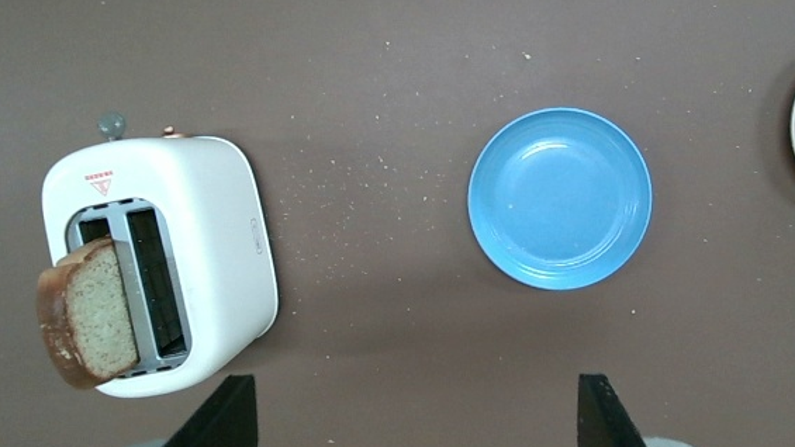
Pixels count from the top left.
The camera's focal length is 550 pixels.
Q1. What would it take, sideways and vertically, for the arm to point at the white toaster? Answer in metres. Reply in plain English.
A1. Aiming the tool tip at the white toaster without moving forward requires 0.206 metres left and 0.002 metres up.

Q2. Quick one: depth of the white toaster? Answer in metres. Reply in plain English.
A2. The white toaster is at a depth of 0.482 metres.

